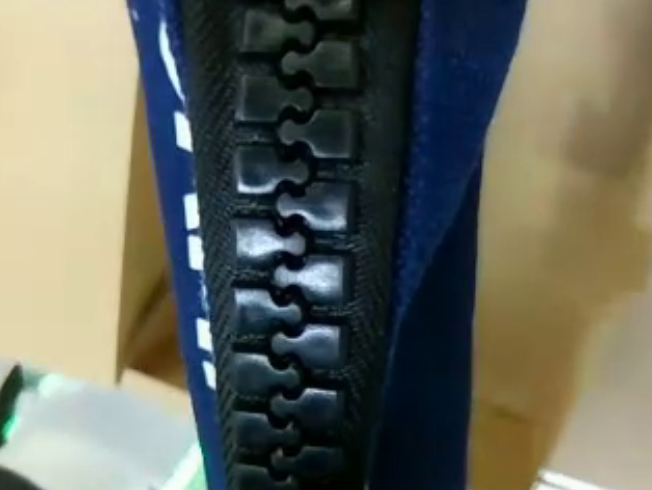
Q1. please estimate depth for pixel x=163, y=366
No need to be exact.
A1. 13 inches

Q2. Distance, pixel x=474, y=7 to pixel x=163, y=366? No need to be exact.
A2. 10 inches

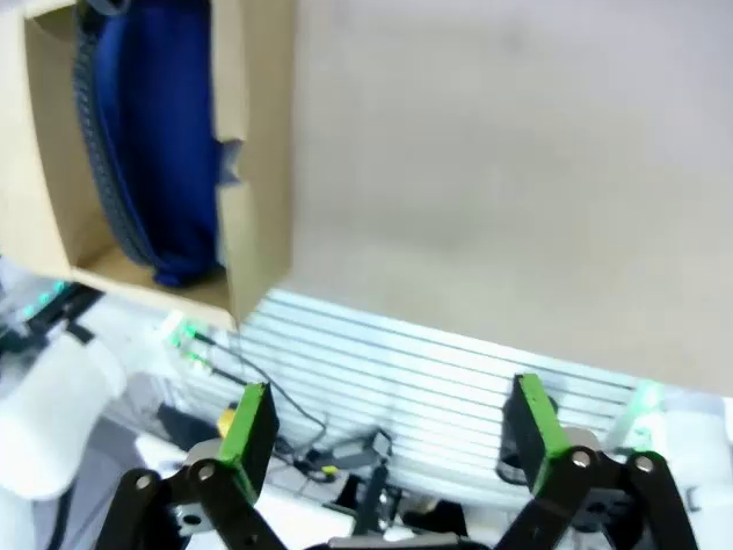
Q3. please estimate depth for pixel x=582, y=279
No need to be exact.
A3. 11 inches

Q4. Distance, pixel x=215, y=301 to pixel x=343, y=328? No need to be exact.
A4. 11 inches

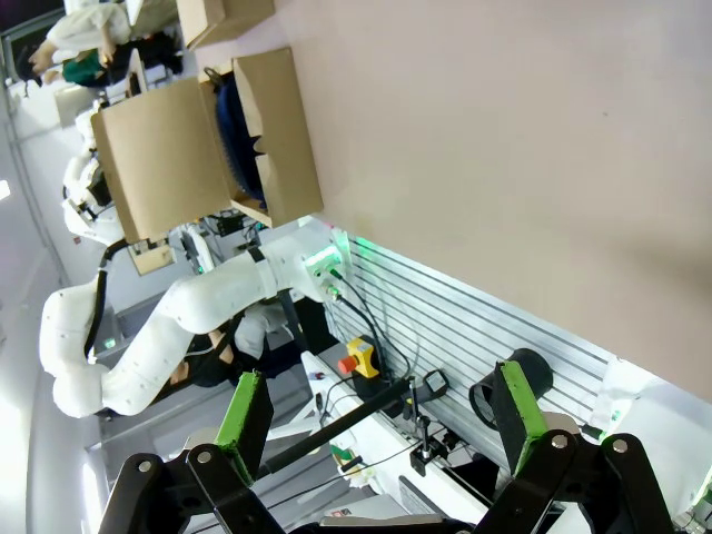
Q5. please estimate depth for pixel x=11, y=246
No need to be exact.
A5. 141 inches

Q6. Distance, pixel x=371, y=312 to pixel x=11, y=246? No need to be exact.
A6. 196 inches

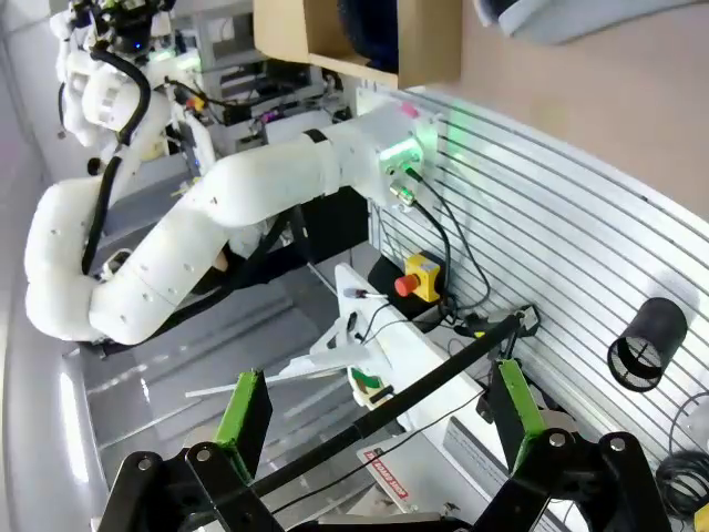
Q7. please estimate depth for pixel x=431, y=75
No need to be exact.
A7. 14 inches

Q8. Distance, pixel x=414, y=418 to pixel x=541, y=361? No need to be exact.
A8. 17 inches

